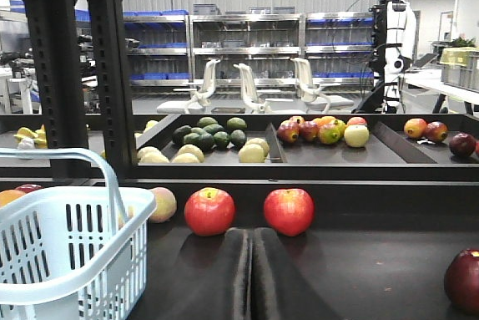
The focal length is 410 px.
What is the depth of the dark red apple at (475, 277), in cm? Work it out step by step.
Actual span ≈ 8.5 cm
Edge pixels: (475, 249), (475, 313)
Span in pixels = 313 − 249 = 64 px
Distance = focal length × actual span / span in pixels = 410 × 8.5 / 64 = 54.5 cm
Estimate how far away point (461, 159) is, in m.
1.297
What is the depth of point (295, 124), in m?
1.516
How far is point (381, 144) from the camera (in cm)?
150.2
